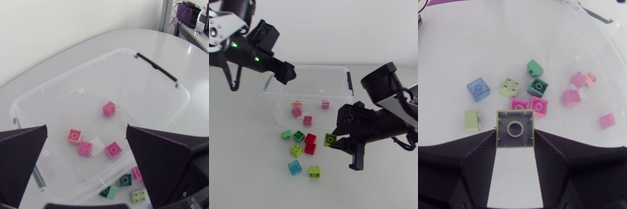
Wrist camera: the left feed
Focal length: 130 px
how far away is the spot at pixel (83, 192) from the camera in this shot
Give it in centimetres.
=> Approx. 12.2 cm
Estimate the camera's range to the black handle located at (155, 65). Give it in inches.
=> Approx. 9.6 in
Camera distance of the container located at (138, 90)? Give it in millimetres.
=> Approx. 318 mm
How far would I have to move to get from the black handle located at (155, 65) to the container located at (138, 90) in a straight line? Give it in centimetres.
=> Approx. 8.7 cm
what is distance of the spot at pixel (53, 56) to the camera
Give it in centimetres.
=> Approx. 55.8 cm
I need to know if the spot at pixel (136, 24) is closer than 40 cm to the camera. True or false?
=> False
